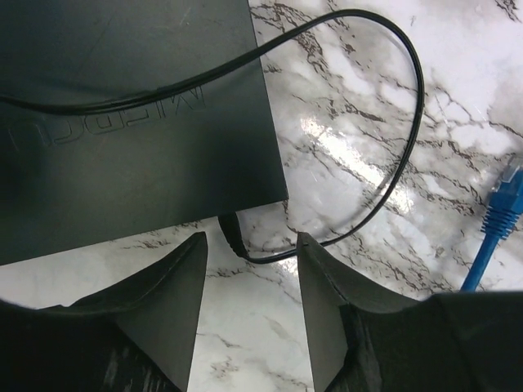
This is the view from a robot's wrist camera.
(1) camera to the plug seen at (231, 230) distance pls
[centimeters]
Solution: 15.6
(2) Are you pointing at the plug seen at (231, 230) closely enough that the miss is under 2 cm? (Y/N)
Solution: Y
